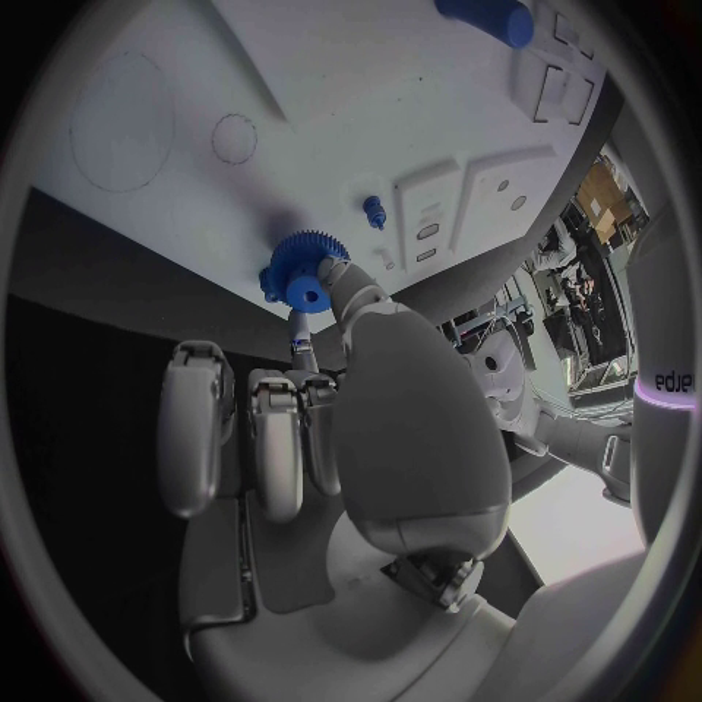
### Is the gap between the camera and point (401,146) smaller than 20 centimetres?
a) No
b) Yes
b

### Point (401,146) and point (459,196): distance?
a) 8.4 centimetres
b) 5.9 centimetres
a

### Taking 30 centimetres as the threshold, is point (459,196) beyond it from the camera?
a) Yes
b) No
b

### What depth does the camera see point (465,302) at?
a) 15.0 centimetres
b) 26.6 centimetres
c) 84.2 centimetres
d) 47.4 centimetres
d

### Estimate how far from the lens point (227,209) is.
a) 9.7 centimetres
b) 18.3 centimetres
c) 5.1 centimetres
a

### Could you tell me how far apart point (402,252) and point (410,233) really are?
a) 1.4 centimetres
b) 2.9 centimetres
b

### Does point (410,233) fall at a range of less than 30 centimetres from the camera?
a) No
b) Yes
b

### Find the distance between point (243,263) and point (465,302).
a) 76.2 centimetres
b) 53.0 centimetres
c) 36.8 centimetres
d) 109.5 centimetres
b

